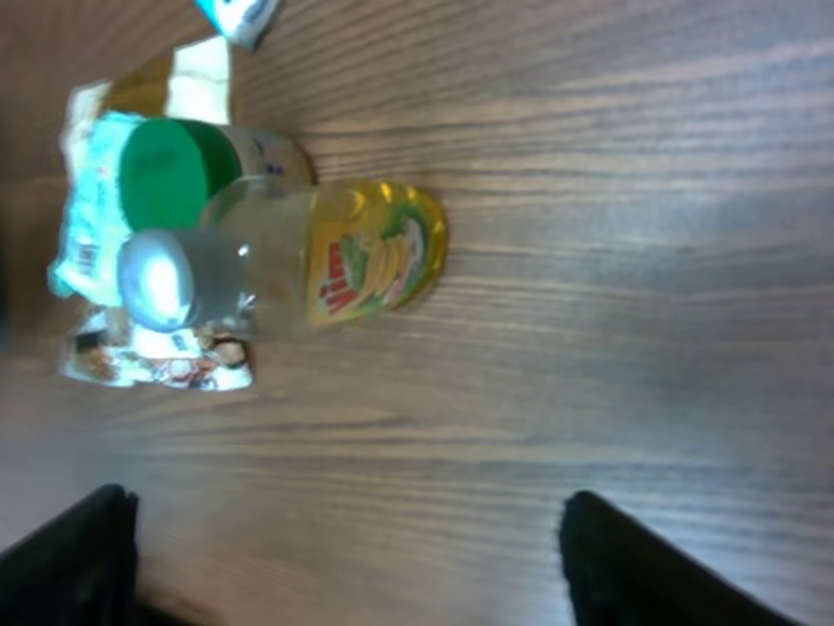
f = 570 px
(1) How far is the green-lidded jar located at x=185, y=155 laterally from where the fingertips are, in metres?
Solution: left by 0.083
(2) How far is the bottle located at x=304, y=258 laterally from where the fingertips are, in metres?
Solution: left by 0.021
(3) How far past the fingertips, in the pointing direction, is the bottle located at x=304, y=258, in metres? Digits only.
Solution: 0.112
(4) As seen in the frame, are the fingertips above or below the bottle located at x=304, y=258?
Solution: below
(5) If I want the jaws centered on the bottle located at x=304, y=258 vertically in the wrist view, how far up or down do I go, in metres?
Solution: up by 0.007
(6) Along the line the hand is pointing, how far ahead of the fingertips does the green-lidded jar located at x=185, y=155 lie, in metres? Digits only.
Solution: 0.191
